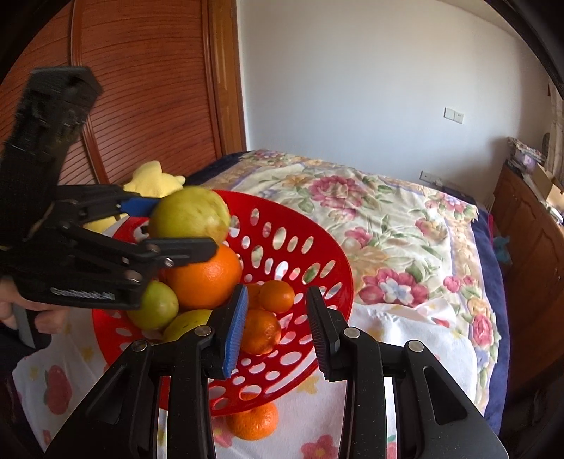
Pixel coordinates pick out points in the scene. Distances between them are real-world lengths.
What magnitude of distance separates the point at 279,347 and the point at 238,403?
8.6cm

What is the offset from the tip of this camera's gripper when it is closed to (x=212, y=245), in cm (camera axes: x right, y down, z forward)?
(-4.3, -2.9, 1.1)

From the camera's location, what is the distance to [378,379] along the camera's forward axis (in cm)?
5.0

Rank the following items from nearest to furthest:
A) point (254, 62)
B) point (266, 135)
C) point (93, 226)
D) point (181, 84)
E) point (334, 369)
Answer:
point (334, 369)
point (93, 226)
point (181, 84)
point (254, 62)
point (266, 135)

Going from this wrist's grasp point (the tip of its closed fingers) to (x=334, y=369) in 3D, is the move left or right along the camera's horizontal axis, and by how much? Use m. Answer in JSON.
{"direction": "right", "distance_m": 0.020}

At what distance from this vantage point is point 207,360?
0.067 m

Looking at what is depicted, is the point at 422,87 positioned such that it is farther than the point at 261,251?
Yes

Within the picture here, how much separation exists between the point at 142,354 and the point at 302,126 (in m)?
2.061

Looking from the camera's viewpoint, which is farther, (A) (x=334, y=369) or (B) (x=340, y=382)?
(B) (x=340, y=382)

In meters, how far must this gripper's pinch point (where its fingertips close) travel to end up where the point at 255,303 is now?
0.087

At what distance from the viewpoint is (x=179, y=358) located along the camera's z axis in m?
0.061

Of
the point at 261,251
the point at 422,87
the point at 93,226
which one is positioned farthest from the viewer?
the point at 422,87

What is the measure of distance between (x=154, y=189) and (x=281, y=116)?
5.369 feet

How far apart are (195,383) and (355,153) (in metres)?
1.976

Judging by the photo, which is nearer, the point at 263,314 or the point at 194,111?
the point at 263,314

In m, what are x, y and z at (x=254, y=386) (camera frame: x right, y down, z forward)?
(-0.016, 0.109, 0.128)

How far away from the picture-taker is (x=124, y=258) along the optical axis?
0.316 ft

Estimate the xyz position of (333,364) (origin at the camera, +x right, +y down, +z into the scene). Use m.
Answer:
(0.021, 0.047, 0.066)

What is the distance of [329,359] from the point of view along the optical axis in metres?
0.069

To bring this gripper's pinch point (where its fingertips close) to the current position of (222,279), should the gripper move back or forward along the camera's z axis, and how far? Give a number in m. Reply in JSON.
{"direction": "forward", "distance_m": 0.077}

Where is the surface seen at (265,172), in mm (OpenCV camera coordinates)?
(-52, -306, 1063)

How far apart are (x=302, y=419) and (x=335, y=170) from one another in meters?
1.125

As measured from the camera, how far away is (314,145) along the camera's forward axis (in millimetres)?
1881

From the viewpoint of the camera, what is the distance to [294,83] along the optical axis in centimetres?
157.8

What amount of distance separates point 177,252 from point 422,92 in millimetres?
1862

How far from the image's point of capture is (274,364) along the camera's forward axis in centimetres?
14.7

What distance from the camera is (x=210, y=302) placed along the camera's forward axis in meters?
0.201
